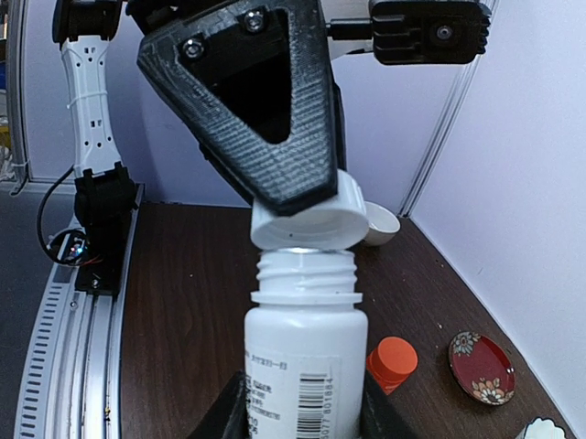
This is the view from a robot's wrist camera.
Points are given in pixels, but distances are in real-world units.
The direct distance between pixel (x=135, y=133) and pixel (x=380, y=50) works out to 57.6cm.
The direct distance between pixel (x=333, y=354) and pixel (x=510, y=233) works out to 69.9cm.
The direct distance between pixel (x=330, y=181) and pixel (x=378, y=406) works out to 5.8cm.
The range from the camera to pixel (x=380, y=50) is 12.1cm.
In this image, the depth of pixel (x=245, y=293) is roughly 47.2cm.
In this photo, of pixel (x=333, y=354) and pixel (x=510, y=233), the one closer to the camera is pixel (x=333, y=354).
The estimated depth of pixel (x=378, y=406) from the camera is 6.7cm.
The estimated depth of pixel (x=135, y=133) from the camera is 55.6cm.
